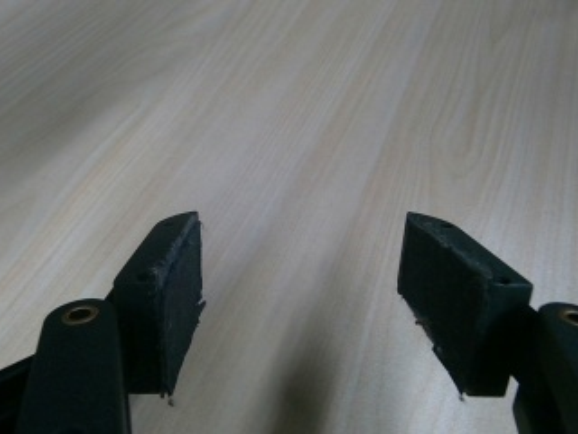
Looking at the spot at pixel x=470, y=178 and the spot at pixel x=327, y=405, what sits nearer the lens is the spot at pixel x=327, y=405.
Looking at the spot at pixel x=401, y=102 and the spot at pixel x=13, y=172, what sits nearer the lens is the spot at pixel x=13, y=172.
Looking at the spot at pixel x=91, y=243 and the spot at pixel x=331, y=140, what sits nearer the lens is the spot at pixel x=91, y=243.
